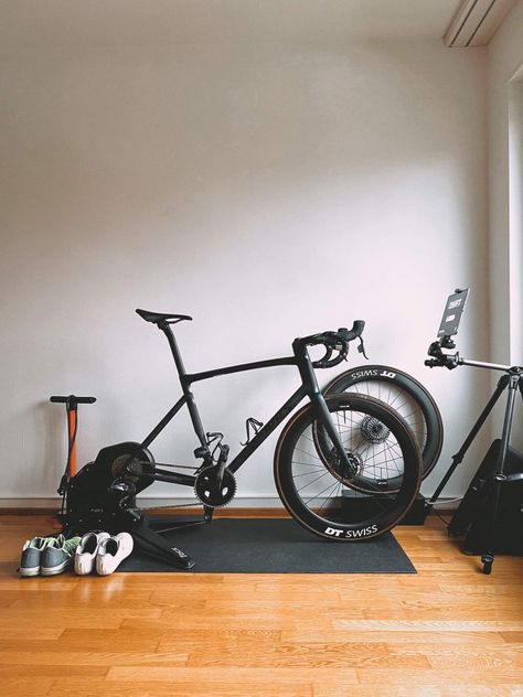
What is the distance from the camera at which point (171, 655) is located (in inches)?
67.6

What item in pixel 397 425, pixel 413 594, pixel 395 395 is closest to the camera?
pixel 413 594

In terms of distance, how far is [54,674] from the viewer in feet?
5.32

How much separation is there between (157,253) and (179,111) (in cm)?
80

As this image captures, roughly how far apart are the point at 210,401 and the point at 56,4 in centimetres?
215

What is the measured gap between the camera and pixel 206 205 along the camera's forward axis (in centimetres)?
315

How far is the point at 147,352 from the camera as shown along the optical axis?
316 cm

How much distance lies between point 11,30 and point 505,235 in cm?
280

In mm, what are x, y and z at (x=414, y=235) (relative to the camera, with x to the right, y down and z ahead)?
(844, -624, 3137)

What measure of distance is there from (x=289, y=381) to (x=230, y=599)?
129 cm

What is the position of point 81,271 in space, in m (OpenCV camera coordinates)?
(-1.01, -0.43, 3.18)

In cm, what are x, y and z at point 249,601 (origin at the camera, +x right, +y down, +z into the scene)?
(-4, 93, 208)

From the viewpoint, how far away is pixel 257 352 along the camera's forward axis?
10.3 ft

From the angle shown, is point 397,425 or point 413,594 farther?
point 397,425

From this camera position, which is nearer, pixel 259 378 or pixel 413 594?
pixel 413 594

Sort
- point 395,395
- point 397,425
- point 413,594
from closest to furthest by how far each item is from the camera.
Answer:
1. point 413,594
2. point 397,425
3. point 395,395

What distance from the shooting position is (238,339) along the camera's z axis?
315cm

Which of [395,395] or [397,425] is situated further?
[395,395]

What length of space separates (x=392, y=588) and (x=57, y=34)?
3182mm

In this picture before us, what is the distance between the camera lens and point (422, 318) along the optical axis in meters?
3.13

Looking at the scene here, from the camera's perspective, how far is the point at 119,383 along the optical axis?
317cm

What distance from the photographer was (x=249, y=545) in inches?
104

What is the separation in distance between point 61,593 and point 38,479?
1139 mm
